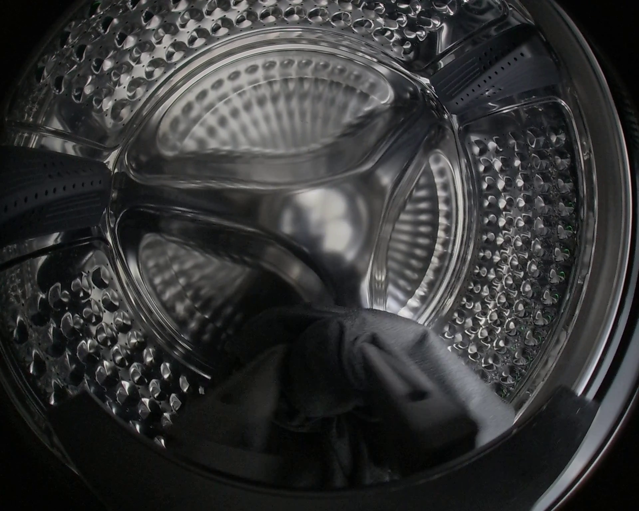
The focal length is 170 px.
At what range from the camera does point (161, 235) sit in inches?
5.79

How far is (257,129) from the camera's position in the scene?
0.461 ft

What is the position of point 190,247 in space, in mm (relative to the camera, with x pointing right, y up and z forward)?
(-133, 8, 155)

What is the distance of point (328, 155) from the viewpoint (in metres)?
0.15

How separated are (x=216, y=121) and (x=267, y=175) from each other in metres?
0.09

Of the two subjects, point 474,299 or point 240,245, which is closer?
point 240,245

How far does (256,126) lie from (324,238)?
5.16 inches

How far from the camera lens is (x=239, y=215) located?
0.14 metres

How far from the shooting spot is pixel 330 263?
0.17 metres

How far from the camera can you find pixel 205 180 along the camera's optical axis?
13.6cm

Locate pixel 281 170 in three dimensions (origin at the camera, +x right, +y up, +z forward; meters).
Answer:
(-0.033, 0.076, 0.144)

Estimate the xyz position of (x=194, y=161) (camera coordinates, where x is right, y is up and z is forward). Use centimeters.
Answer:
(-12.1, 9.2, 13.4)

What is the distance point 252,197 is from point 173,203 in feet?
0.28

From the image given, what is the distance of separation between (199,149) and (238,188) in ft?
0.22

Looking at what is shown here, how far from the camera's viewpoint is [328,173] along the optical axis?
151mm

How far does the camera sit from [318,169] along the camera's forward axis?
0.15 meters

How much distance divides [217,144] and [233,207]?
0.228 ft

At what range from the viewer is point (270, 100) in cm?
13.8

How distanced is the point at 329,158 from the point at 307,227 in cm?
6.9

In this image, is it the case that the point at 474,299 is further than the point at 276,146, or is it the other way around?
the point at 474,299
